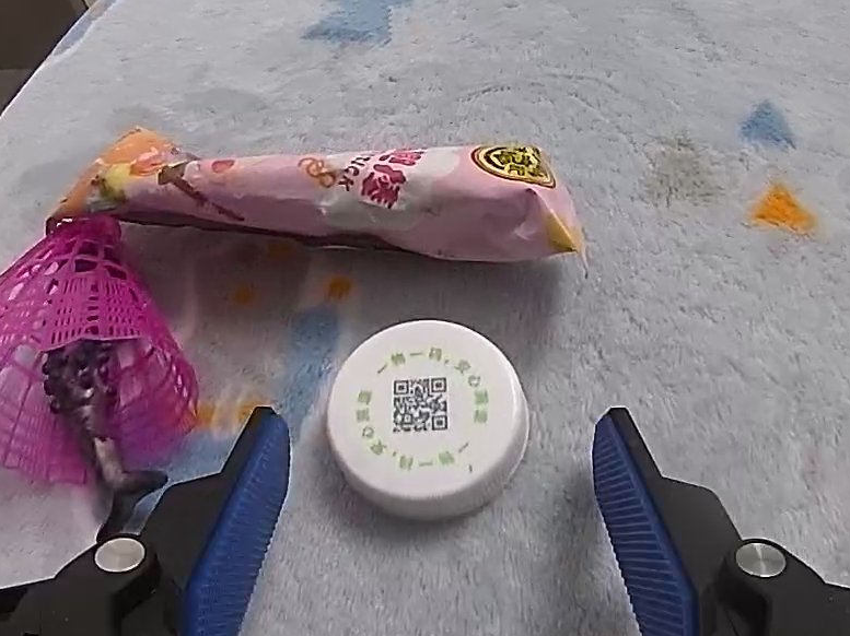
How broad is the white cap in centimetres? Roughly is fine. Return JSON.
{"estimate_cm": 4}
